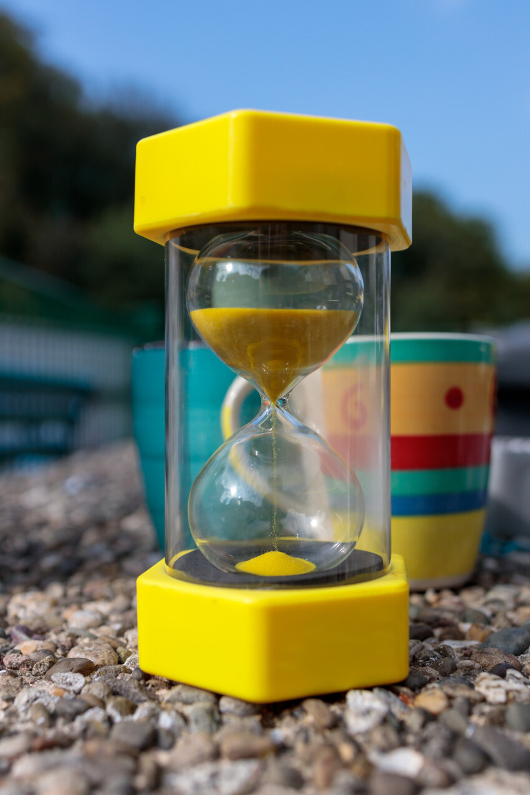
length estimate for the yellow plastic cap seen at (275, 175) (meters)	0.074
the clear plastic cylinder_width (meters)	0.064
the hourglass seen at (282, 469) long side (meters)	0.164
